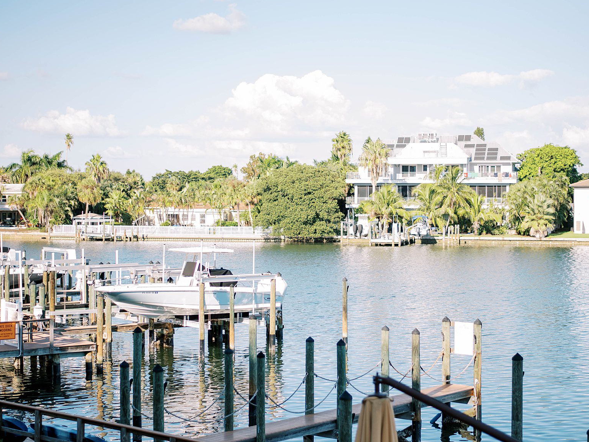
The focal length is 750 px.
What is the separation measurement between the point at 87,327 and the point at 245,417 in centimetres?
771

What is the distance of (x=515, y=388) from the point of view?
15564mm

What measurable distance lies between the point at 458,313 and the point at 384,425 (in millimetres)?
28576

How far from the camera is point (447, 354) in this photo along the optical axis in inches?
757

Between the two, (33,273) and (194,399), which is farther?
(33,273)

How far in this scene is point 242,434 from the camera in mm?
15570

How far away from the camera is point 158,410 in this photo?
1587cm

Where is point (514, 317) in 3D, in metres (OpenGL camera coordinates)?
(10.88, -4.77, -36.70)

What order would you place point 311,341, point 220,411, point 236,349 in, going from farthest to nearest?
point 236,349 > point 220,411 > point 311,341

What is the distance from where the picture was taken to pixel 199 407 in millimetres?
21903

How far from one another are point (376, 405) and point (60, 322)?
21.6 meters

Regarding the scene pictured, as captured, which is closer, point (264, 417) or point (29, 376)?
point (264, 417)

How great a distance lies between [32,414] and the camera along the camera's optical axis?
21735mm

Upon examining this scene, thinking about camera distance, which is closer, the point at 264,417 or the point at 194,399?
the point at 264,417

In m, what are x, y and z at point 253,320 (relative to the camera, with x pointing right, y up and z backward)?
(-1.13, -2.73, -20.55)

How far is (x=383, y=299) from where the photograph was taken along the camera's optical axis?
143 feet

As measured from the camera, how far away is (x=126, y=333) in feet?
113

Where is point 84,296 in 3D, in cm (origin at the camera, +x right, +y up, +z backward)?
(-902, -322, -3219)

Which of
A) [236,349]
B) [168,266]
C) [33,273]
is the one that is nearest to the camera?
[236,349]

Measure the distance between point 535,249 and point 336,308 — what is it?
1767 inches

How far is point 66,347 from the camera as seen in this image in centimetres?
2296

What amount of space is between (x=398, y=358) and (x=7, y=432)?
52.8 feet

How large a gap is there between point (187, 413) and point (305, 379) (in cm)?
481
